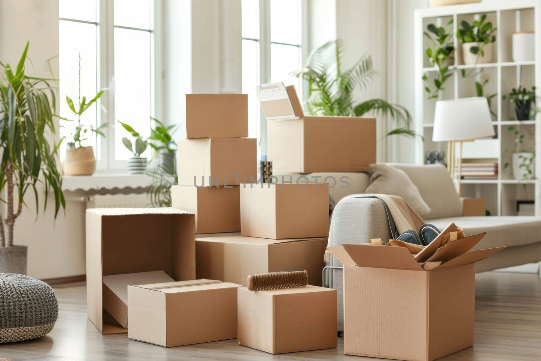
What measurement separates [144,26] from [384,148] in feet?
7.99

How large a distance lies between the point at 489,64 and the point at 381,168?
204cm

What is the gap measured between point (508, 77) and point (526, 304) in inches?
101

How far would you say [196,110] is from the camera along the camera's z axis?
10.3 feet

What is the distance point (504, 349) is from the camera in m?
2.44

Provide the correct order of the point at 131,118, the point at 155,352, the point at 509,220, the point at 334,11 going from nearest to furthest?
the point at 155,352 < the point at 509,220 < the point at 131,118 < the point at 334,11

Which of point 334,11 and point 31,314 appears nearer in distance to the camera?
point 31,314

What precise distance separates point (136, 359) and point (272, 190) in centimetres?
93

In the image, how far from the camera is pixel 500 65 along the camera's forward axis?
5.27 m

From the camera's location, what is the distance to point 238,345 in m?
2.52

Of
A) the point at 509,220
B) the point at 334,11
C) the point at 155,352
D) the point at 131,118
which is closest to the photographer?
the point at 155,352

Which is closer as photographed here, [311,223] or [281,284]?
[281,284]

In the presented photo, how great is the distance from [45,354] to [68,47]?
2534mm

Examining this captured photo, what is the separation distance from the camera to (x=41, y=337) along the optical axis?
2.66 meters

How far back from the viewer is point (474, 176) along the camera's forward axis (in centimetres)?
525

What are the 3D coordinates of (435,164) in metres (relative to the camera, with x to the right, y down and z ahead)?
(1.10, -0.11, 4.48)

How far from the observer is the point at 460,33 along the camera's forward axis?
17.7 ft

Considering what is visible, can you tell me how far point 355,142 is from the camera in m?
3.77

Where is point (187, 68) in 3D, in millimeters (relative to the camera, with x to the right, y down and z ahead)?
(-579, -781, 4676)

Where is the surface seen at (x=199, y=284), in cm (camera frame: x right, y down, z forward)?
(-28, 42, 268)

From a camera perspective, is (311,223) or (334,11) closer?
(311,223)

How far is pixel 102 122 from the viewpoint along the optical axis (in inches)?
179

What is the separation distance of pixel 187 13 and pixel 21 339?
2757 millimetres
